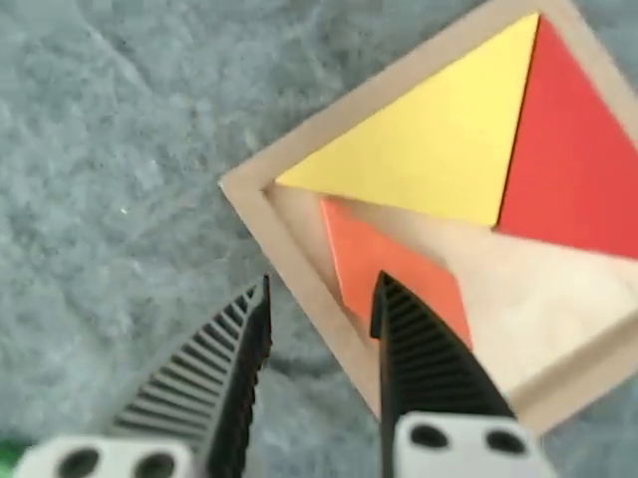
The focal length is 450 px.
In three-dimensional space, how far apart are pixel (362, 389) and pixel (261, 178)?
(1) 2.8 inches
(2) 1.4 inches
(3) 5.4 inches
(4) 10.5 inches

(1)

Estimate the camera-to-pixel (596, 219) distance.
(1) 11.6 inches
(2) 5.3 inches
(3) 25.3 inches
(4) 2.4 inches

(2)

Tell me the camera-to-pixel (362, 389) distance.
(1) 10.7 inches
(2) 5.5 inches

(2)

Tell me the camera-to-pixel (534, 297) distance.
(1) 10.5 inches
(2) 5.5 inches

(2)

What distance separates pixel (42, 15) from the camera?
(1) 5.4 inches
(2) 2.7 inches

(1)

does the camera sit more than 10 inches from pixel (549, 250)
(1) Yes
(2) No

(2)

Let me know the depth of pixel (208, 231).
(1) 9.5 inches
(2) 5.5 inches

(2)

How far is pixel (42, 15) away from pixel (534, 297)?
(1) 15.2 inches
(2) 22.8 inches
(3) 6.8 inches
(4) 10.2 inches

(3)

